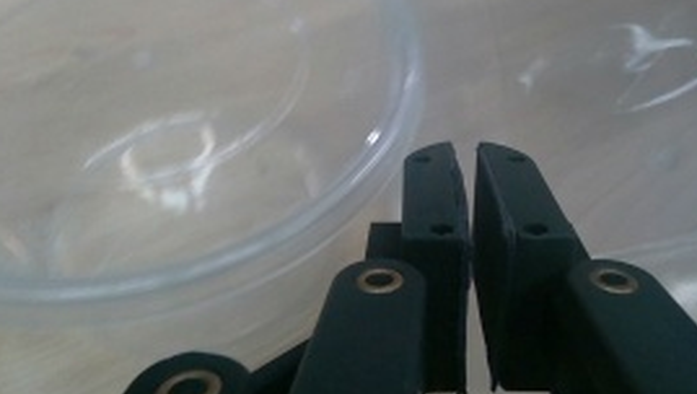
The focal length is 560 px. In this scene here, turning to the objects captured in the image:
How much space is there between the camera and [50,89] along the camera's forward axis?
0.674ft

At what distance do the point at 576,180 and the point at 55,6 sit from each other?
0.693ft

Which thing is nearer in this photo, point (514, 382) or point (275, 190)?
point (514, 382)

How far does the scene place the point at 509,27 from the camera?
230mm

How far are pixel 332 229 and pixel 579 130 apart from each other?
9.8 centimetres

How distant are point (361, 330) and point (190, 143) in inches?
5.54

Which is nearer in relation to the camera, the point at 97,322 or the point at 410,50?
the point at 97,322

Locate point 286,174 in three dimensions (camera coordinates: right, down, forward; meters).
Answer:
(-0.019, -0.007, 0.183)

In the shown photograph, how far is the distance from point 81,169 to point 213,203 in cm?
4.4

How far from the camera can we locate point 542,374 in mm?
81

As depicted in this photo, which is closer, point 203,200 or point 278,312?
point 278,312

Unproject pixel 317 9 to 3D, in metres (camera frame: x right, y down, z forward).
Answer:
(-0.013, -0.079, 0.235)

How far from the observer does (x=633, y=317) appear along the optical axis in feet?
0.208

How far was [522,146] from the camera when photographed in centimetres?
19.1

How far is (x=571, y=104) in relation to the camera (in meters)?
0.204

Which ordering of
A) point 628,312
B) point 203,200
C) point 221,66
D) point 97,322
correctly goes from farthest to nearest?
1. point 221,66
2. point 203,200
3. point 97,322
4. point 628,312

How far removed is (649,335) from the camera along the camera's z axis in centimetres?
6.0

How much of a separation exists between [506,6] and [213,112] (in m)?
0.134

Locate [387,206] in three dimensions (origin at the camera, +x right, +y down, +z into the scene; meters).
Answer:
(0.013, 0.003, 0.185)

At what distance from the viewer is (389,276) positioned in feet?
0.248

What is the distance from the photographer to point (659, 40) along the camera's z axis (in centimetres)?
22.7

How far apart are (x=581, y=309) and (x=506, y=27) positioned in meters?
0.188

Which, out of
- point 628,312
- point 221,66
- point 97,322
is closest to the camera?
point 628,312
